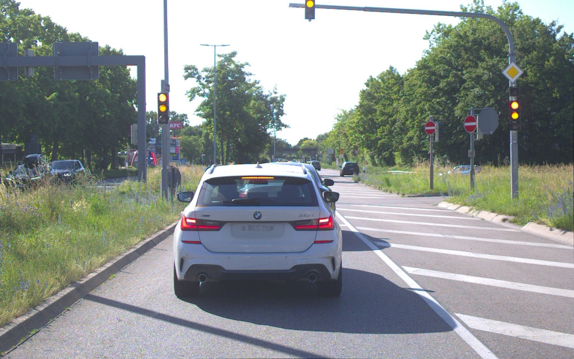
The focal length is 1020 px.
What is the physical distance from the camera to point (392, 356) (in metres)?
7.99

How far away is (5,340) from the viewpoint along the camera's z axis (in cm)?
818

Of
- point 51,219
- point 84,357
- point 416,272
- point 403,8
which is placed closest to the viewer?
point 84,357

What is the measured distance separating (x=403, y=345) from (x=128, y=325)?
103 inches

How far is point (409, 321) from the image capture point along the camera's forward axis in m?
9.82

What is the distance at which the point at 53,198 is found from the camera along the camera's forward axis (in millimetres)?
18465

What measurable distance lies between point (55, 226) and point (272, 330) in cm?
829

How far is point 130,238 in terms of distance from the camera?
648 inches

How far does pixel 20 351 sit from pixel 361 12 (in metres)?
20.4

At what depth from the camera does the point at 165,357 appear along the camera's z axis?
7.95 metres

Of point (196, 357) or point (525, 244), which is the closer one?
point (196, 357)

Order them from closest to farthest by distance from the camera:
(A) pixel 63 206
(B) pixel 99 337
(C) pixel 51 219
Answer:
(B) pixel 99 337, (C) pixel 51 219, (A) pixel 63 206

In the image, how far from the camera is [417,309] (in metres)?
10.5

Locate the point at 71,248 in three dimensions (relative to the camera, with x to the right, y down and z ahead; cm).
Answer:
(-269, 90, 1289)

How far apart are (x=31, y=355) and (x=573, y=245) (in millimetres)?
12831

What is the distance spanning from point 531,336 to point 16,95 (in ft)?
231

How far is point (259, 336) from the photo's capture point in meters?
8.92

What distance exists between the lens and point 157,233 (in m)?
18.9

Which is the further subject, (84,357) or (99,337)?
(99,337)

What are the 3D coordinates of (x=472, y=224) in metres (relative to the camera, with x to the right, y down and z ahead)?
(4.52, 1.16, 24.70)

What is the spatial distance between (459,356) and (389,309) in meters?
2.41

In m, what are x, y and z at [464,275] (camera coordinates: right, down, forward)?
(2.38, 1.31, 13.60)
